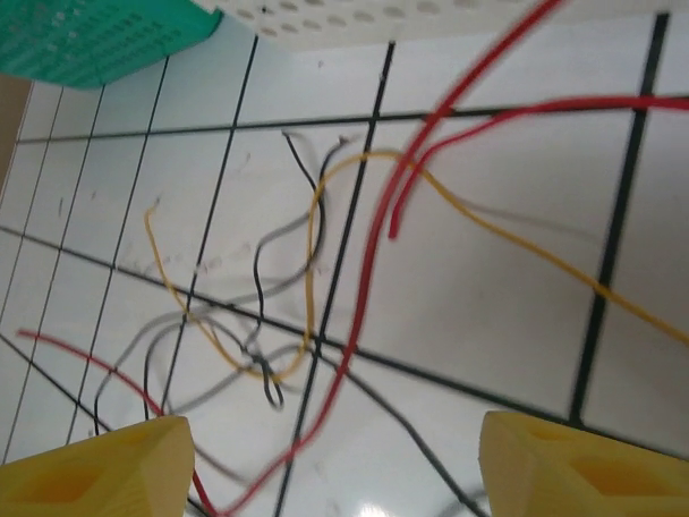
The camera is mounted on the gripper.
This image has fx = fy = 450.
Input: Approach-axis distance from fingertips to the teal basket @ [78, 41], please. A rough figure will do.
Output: 26 centimeters
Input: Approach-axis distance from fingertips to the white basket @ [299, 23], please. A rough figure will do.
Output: 16 centimeters
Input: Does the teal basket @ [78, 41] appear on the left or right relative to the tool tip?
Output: left
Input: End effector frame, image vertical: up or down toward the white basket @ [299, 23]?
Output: up
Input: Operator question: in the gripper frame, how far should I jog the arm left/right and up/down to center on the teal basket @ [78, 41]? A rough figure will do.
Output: left 16 centimeters; up 8 centimeters
